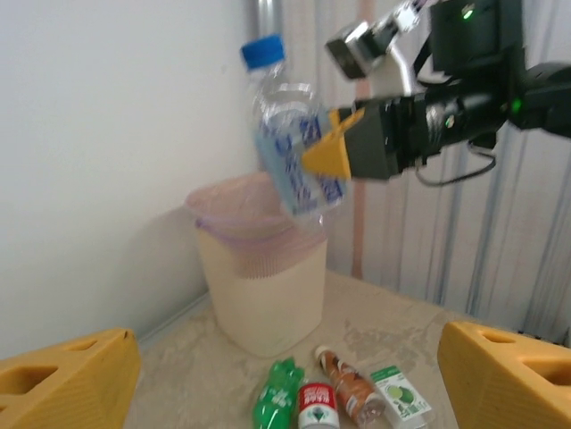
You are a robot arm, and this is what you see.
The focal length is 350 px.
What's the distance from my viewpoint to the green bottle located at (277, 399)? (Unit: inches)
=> 21.0 in
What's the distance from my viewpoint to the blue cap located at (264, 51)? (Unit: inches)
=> 10.2 in
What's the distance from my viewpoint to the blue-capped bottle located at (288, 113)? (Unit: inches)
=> 10.6 in
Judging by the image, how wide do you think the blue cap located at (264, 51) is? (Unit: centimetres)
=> 1.8 cm
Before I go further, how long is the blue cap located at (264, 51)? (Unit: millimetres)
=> 30 mm
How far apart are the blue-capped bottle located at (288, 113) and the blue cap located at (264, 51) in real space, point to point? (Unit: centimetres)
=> 4.9 cm
